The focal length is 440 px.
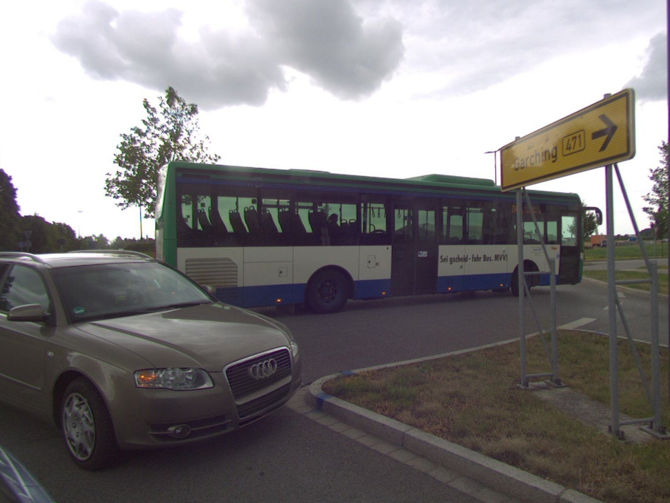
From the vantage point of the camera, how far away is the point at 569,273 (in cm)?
1238

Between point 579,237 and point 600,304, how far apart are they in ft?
9.68

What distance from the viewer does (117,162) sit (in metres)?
22.0

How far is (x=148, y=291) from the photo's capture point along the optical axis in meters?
4.43

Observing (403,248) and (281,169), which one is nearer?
(281,169)

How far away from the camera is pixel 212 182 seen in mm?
8150

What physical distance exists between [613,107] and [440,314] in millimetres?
6502

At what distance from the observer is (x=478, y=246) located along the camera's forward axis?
1081 centimetres

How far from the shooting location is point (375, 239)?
31.7 feet

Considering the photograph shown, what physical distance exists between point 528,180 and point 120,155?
2079 cm

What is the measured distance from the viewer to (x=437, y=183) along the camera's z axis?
1034cm

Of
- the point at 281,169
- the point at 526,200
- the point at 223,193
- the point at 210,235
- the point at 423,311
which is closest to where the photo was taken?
the point at 210,235

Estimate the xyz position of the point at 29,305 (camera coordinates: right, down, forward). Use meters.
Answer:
(-2.82, 0.49, 4.20)

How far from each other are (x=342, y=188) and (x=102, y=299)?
217 inches

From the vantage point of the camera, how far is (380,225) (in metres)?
9.48

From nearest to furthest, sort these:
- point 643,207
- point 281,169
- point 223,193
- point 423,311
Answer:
point 281,169 < point 423,311 < point 223,193 < point 643,207

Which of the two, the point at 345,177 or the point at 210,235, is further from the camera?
the point at 345,177

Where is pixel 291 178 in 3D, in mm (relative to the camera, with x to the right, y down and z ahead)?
(-861, -1437, 8871)

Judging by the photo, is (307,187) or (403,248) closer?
(307,187)

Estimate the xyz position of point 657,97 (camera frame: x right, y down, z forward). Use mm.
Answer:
(2023, -938, 2628)

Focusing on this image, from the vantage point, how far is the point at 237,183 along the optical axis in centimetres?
837

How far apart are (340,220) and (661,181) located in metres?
6.89

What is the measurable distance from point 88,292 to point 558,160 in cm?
533
